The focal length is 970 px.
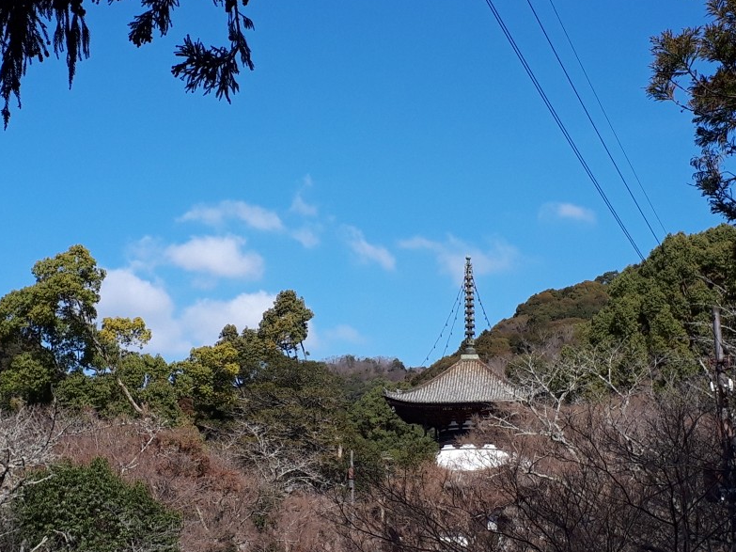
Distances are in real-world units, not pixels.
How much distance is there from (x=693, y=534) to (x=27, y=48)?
549 centimetres

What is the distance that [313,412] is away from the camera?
24.0 m

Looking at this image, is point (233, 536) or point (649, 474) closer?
point (649, 474)

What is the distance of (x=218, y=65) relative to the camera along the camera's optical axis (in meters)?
3.21

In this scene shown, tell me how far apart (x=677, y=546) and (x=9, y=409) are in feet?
66.2

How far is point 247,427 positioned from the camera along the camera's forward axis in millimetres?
23183

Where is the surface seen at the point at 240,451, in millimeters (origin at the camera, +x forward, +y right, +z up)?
(22076, -2921, -4012)

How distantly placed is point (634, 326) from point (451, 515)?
61.2 ft

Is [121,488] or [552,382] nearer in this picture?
[121,488]

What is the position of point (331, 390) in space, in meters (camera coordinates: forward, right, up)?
(24.80, -0.94, -2.93)

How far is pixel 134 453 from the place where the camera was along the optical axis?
1712cm

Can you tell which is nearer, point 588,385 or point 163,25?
point 163,25

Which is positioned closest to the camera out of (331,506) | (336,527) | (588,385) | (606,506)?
(606,506)

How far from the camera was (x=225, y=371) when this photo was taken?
24691 mm

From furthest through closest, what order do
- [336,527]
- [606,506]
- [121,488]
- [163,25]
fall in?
[121,488] → [336,527] → [606,506] → [163,25]

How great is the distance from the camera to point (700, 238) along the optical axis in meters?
26.3

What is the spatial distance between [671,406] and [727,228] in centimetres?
1830

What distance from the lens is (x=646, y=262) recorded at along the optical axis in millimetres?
25561

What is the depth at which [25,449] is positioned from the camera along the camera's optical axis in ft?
34.7

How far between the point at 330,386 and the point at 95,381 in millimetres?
5919

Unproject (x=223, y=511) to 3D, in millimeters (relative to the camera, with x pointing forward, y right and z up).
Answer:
(17024, -2550, -4135)

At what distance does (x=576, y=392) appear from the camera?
22.2 metres

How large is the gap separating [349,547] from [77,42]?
5470 mm
